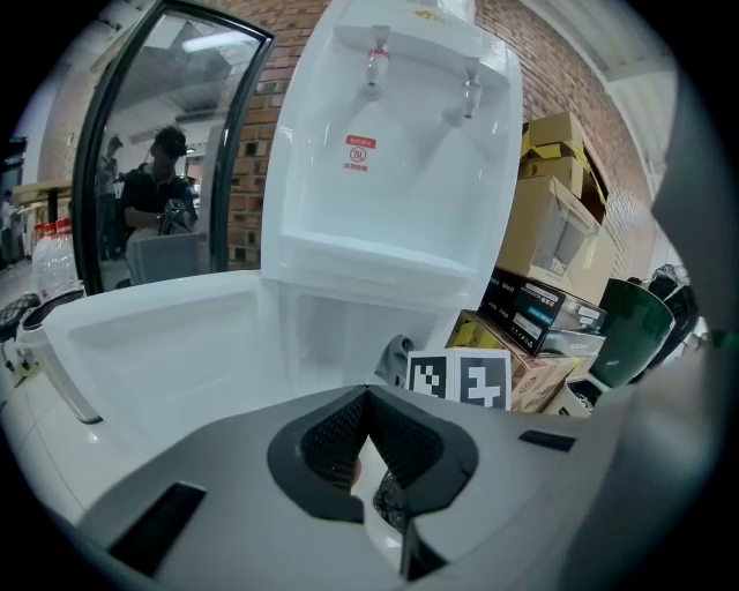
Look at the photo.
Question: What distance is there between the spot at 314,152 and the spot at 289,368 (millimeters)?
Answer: about 327 millimeters

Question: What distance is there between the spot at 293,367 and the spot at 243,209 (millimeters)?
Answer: about 556 millimeters

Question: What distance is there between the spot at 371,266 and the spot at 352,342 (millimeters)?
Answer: about 193 millimeters

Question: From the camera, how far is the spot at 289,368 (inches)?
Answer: about 10.8 inches

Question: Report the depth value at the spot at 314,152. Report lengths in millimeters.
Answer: about 171 millimeters

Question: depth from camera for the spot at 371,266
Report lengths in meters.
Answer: about 0.176 meters

